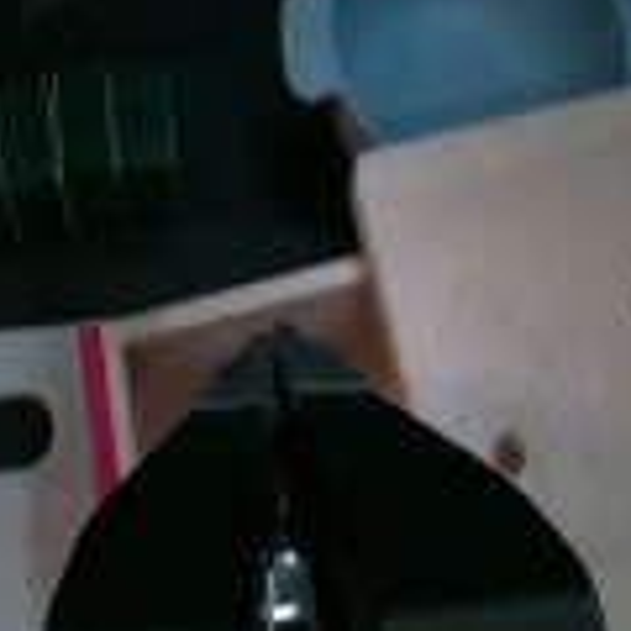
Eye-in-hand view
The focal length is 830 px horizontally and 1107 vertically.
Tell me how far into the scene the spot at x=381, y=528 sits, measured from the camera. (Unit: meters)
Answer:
About 0.085 m
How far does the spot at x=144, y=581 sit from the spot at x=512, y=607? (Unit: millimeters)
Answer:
About 33 mm
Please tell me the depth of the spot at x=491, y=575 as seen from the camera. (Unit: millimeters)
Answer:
About 77 mm
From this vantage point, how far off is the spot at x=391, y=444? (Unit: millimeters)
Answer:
About 100 mm
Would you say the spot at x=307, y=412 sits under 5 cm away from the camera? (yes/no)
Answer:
No
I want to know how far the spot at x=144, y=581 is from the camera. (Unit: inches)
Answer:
About 3.0 in
